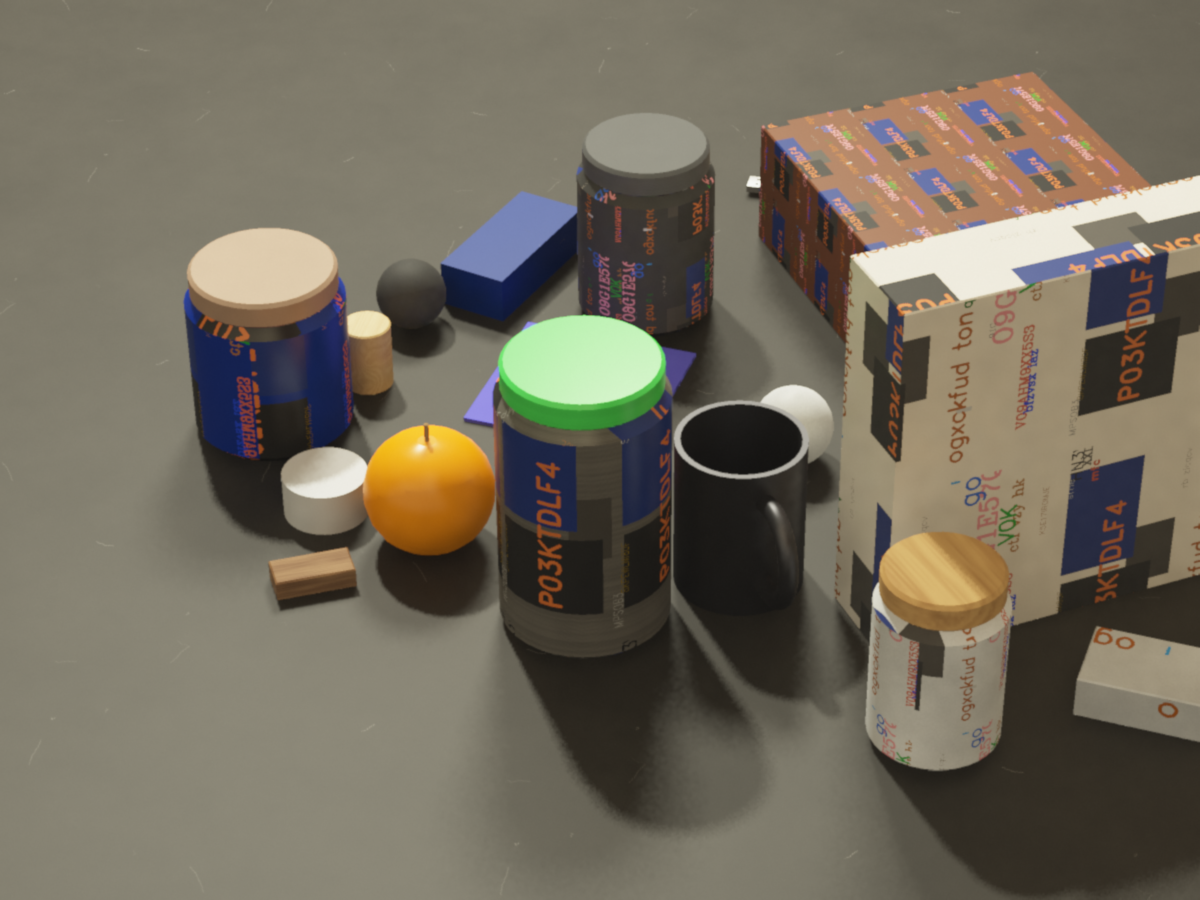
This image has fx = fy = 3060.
Input: How far into the scene is the spot at 820,8, counting from the camera?
Output: ~6.8 ft
Input: depth from camera for the jar near 646,222
Output: ~5.5 ft
Input: Tell me the distance between the camera and the mug near 739,515.
Output: ~4.9 ft
Input: How far is the spot at 676,309 beyond the spot at 891,280 as seen from the camera?
Output: ~1.0 ft
Input: Need depth of the spot at 465,651 from the camera.
Output: ~4.9 ft
Input: Tell me if the cylinder near 370,352 is nearer to the camera than 10 ft. (Y/N)
Output: Y
